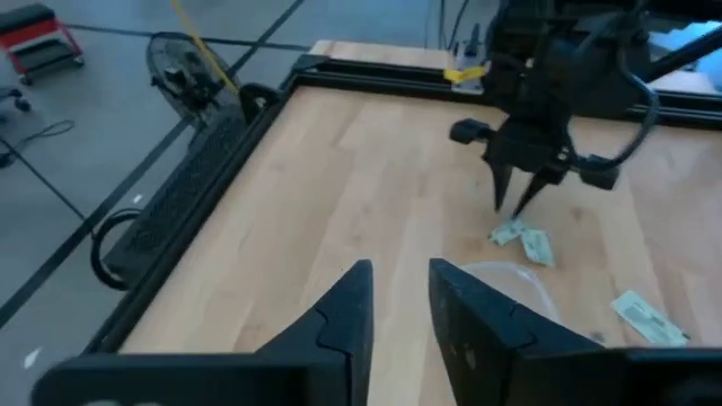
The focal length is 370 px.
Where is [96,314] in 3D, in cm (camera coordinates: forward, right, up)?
(134.6, -99.6, -39.9)

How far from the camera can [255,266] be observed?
0.432 m

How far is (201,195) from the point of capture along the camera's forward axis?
0.487m

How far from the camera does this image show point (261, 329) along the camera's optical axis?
38.1cm

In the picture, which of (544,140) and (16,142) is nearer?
(544,140)

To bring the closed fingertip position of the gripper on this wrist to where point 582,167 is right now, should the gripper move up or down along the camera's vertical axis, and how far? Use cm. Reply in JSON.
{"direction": "up", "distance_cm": 5.8}

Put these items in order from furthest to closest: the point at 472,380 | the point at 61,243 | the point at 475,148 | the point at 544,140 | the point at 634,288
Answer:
the point at 61,243 → the point at 475,148 → the point at 634,288 → the point at 544,140 → the point at 472,380

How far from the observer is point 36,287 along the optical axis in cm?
144.0

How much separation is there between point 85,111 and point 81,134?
0.871ft

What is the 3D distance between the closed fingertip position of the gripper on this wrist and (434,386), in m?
0.276

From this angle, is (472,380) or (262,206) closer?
(472,380)

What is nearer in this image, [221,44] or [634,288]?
[634,288]

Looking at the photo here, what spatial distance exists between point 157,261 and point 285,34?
2.844 metres

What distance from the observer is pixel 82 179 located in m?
1.837

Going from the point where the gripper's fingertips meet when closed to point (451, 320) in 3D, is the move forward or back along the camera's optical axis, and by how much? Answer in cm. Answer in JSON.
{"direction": "back", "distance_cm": 2.5}

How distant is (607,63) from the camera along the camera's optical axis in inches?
11.69

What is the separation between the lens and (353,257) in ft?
1.426

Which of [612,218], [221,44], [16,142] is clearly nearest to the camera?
[612,218]

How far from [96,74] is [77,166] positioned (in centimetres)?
100.0

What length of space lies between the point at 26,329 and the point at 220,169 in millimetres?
1395

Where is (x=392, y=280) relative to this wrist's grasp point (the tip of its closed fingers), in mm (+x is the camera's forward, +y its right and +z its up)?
(303, 21, -64)

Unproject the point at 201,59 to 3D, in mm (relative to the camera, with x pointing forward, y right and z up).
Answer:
(1600, -717, 652)

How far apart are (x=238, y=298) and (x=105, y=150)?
2.073 metres

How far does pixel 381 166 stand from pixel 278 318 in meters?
0.260

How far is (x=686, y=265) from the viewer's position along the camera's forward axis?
407mm

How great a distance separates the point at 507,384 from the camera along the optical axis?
2.39 inches

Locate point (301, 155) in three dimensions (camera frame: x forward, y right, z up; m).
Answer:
(0.560, -0.095, 0.080)
